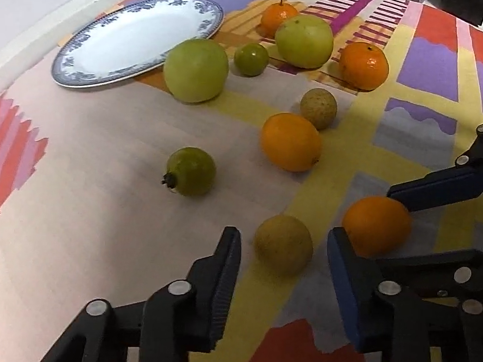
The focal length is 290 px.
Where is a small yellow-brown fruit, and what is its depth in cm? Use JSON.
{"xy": [283, 245], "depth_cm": 12.3}
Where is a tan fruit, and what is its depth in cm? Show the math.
Position in the image: (318, 108)
Opposite edges: (304, 94), (334, 120)
Size in the image = sqrt((334 - 304)**2 + (120 - 94)**2) = 40 px
True size ~ 2.6 cm
Depth = focal length * true size / size in the image = 290 * 2.6 / 40 = 18.9 cm
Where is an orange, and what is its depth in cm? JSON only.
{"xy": [375, 226], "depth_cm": 12.5}
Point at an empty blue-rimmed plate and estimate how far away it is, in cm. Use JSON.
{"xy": [139, 40], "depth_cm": 28.3}
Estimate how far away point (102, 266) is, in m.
0.13
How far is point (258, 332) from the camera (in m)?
0.12
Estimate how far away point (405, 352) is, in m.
0.05
